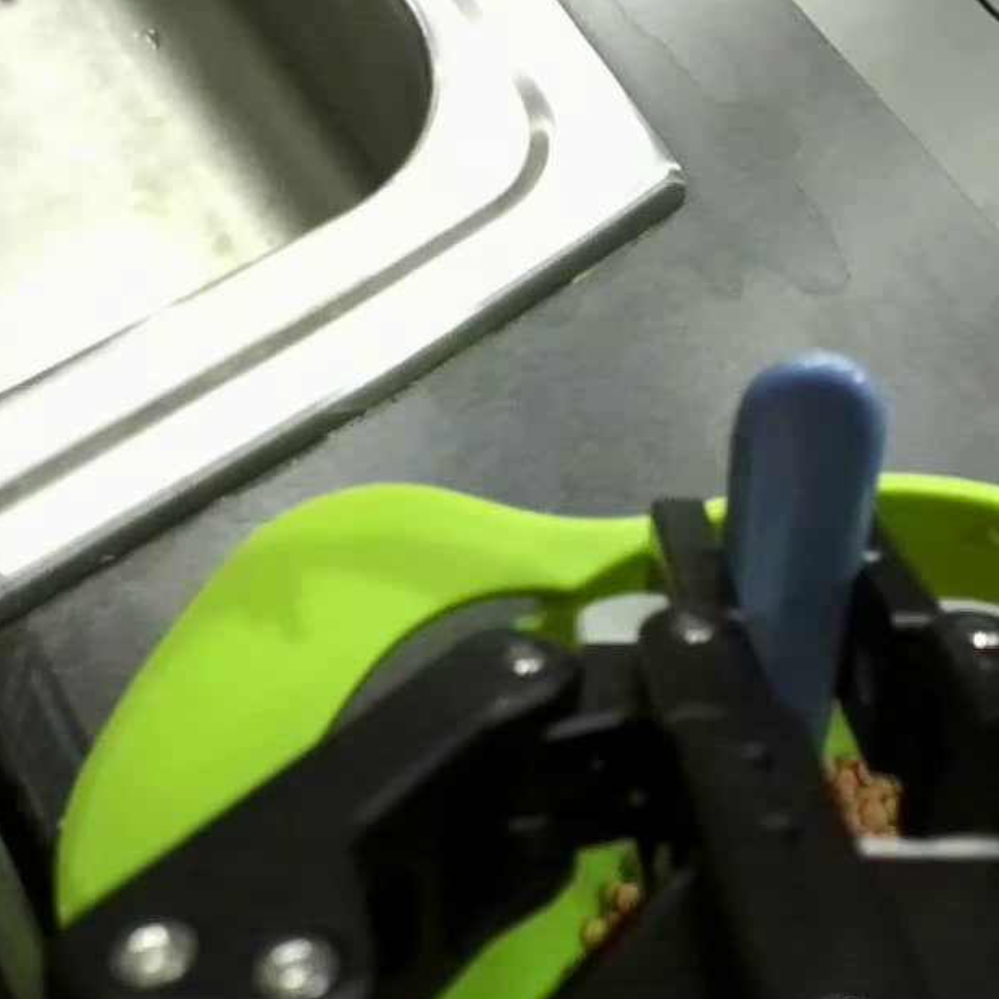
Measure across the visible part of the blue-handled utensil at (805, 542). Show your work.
True size ≈ 1.8 cm
Opposite edges: (723, 528), (866, 553)
Size in the image = √((866 - 723)² + (553 - 528)²) = 145 px
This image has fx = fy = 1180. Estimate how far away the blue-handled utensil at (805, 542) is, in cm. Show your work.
Depth = focal length × true size / size in the image = 1180 × 1.8 / 145 = 14.6 cm
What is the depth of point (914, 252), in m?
0.31
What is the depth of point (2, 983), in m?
0.20
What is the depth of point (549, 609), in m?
0.18
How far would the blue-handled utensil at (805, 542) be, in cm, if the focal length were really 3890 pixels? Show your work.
Depth = focal length × true size / size in the image = 3890 × 1.8 / 145 = 48.3 cm
